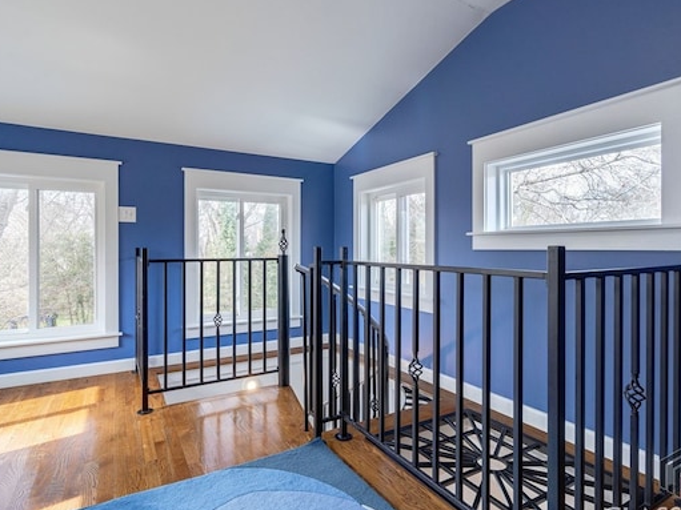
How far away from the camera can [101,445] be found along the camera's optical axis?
2.04 meters

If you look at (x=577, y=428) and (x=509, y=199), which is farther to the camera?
(x=509, y=199)

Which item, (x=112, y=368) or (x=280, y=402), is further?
(x=112, y=368)

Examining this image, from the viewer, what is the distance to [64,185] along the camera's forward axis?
10.1ft

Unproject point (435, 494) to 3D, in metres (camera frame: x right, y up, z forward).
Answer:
(0.35, -0.89, 1.45)

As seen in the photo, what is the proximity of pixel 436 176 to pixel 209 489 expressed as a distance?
239cm

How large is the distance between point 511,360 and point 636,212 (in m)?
1.08

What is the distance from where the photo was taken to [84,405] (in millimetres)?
2565

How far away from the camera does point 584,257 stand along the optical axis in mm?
2017

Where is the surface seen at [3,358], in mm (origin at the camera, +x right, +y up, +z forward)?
(-2506, -770, 2875)

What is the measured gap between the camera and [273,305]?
12.6 feet

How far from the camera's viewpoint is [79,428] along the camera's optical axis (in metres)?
2.24

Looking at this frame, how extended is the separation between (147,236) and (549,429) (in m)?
3.28

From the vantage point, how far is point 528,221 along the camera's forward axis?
2.43 m

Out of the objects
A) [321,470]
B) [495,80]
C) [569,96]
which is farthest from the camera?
[495,80]

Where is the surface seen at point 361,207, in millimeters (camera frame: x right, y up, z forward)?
(209, 474, 3744)

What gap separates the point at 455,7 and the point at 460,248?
1557 millimetres

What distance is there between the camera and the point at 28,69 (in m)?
2.37

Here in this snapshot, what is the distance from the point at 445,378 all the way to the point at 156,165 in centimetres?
299

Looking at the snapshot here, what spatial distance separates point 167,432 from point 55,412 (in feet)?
2.94

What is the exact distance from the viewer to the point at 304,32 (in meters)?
2.37

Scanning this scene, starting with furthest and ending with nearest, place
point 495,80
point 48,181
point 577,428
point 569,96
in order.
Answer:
point 48,181, point 495,80, point 569,96, point 577,428
